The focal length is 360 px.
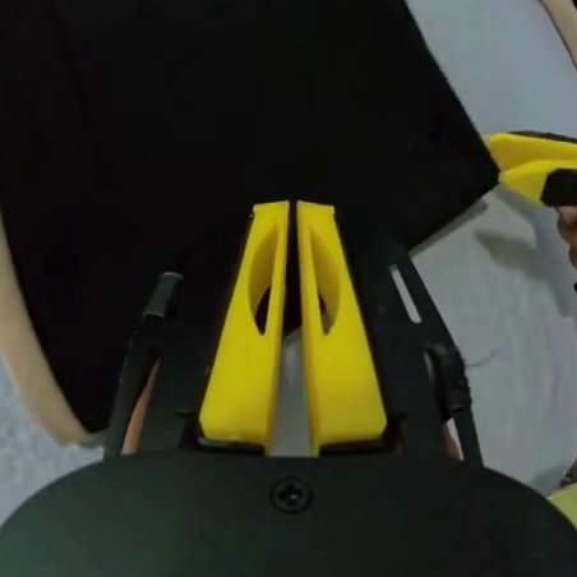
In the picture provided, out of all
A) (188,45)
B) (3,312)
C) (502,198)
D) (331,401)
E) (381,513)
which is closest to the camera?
(381,513)

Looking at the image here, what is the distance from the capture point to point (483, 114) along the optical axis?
28.1 cm

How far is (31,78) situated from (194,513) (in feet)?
0.60

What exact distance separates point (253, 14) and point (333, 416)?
0.707 ft

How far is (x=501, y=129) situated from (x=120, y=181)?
338 millimetres

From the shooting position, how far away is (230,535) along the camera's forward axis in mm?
49

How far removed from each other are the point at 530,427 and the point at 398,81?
13.97 inches

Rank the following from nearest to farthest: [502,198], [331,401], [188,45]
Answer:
[331,401], [188,45], [502,198]

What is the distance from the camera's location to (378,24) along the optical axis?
0.20 m

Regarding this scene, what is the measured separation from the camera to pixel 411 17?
0.21 metres

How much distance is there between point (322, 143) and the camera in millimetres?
197

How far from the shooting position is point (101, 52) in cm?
14.1

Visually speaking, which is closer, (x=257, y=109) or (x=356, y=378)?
(x=356, y=378)

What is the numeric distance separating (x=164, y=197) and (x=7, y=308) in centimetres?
8.7

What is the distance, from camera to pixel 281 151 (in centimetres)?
18.7

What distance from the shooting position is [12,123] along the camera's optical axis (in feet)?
0.40

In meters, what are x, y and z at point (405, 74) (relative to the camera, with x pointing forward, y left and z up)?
(0.214, -0.084, 0.147)

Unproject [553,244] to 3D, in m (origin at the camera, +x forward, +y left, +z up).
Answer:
(0.329, -0.289, 0.035)

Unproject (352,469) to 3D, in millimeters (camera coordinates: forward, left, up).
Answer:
(57, -10, -30)

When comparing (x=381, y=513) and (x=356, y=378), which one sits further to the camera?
(x=356, y=378)

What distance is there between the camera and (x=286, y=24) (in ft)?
0.59

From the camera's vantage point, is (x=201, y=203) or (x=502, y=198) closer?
(x=201, y=203)

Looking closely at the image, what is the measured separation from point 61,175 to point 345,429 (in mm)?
154
